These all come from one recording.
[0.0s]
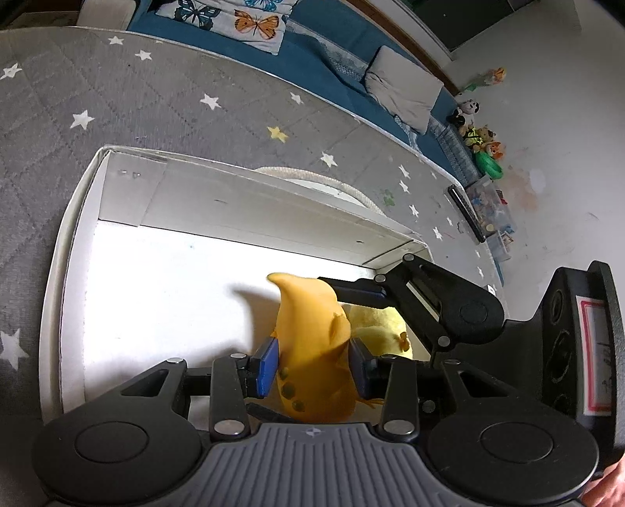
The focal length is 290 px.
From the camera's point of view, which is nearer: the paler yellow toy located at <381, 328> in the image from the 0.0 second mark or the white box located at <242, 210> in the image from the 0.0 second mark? the white box
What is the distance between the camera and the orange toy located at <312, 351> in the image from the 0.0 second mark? approximately 5.9 inches
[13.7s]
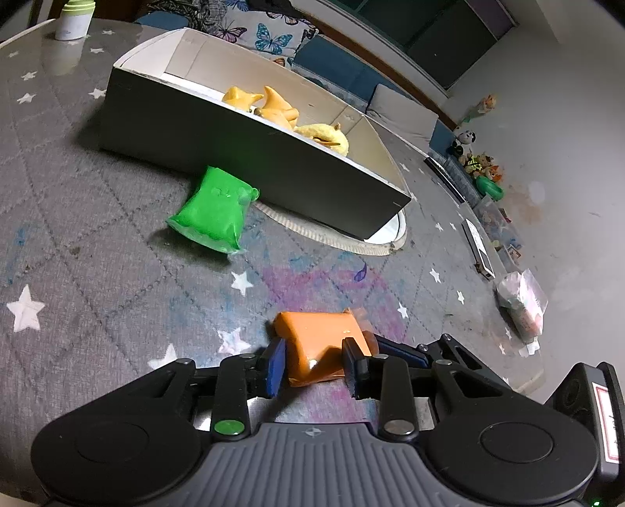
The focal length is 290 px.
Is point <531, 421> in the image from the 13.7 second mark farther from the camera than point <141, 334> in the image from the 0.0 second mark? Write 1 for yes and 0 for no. 0
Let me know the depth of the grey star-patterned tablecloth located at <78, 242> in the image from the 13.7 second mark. approximately 5.1 inches
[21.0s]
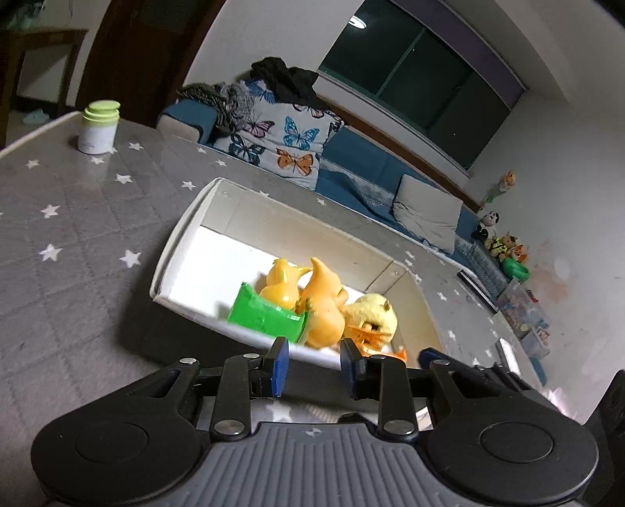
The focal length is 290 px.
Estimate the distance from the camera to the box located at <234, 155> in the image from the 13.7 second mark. approximately 7.8 inches
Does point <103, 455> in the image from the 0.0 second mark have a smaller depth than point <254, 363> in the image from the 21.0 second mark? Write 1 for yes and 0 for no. 1
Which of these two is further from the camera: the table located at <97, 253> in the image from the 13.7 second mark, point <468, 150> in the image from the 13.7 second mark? point <468, 150> in the image from the 13.7 second mark
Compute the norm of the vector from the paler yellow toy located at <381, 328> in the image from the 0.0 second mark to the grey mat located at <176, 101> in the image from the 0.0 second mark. approximately 11.1 inches
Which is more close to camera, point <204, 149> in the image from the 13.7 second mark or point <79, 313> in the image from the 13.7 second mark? point <79, 313> in the image from the 13.7 second mark
